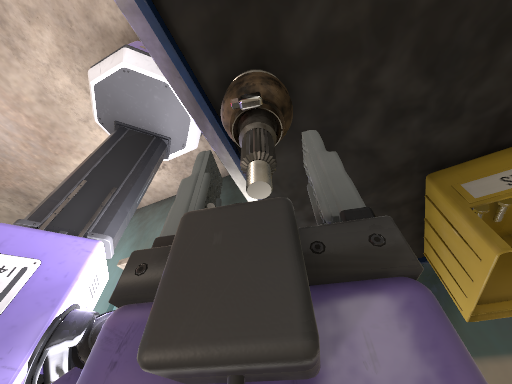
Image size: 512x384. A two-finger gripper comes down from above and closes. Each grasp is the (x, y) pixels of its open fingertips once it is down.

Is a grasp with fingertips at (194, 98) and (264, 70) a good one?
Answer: No

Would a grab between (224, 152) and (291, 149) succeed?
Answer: Yes

